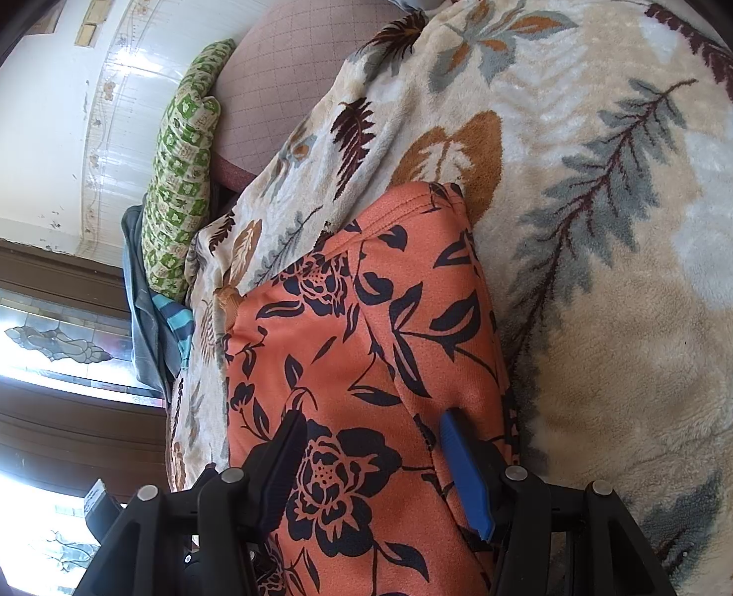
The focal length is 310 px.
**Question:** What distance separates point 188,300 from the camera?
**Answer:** Close to 677 mm.

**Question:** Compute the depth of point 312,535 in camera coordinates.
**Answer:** Roughly 109 mm.

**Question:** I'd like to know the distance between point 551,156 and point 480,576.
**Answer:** Best guess: 198 mm.

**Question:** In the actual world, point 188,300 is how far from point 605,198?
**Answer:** About 799 mm.

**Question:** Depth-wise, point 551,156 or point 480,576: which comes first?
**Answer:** That would be point 480,576.

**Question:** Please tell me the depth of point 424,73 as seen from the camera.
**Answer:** Looks like 221 mm.

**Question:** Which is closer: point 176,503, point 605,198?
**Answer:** Point 176,503 is nearer the lens.

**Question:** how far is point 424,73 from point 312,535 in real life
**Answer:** Best guess: 344 mm.

